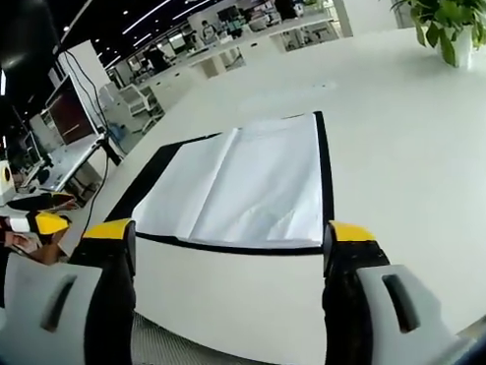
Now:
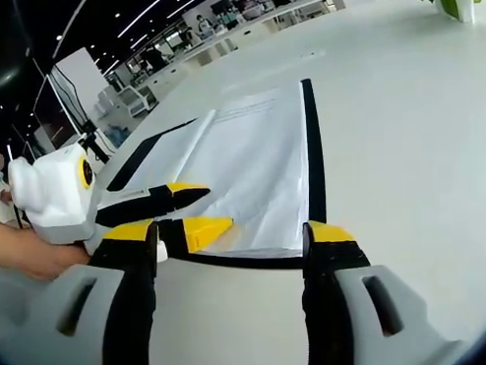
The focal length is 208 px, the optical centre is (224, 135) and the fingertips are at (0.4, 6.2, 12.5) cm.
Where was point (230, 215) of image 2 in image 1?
[263, 218]
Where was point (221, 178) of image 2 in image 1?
[252, 189]
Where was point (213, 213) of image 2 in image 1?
[249, 216]
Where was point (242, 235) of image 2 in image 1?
[275, 231]
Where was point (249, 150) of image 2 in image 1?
[273, 168]
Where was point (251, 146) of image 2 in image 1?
[274, 165]
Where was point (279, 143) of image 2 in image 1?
[298, 164]
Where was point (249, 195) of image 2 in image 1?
[277, 203]
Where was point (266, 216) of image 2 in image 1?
[293, 219]
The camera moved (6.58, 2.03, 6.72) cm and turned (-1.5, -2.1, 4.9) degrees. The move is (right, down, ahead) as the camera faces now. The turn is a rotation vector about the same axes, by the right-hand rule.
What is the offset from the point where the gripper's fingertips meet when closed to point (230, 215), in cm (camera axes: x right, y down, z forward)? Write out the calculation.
Match in image 1: (263, 218)
Lens distortion: too large to triangulate
Estimated depth ≈ 18.6 cm
Right of the camera ≈ 0.5 cm
Down from the camera ≈ 7.6 cm
Offset = (right, down, depth) - fingertips = (0.5, 7.6, 18.6) - (0.4, 6.2, 12.5) = (0.1, 1.4, 6.1) cm
Between the fingers? no
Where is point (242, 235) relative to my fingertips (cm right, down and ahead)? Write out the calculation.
Match in image 1: (275, 231)
Lens distortion: too large to triangulate
Estimated depth ≈ 15.9 cm
Right of the camera ≈ 1.5 cm
Down from the camera ≈ 8.4 cm
Offset = (right, down, depth) - fingertips = (1.5, 8.4, 15.9) - (0.4, 6.2, 12.5) = (1.1, 2.2, 3.4) cm
Between the fingers? no
